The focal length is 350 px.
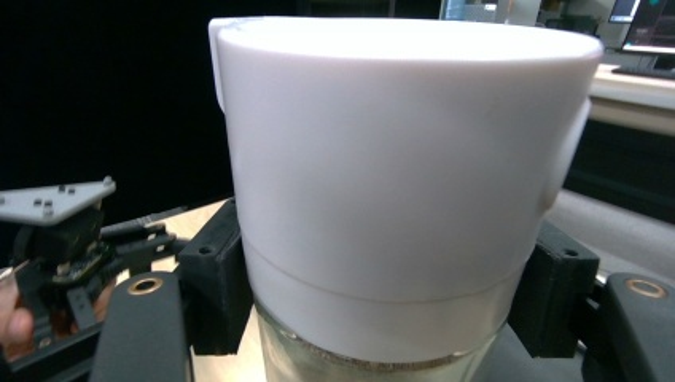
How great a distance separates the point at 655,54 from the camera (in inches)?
62.43

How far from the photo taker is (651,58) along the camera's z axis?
1.60 meters

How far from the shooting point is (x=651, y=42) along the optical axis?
158.5 cm

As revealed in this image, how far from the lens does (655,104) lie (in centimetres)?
127.7

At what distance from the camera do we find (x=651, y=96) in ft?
4.18

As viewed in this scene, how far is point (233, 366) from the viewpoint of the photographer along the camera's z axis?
0.36 metres

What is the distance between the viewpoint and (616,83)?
135.2 cm
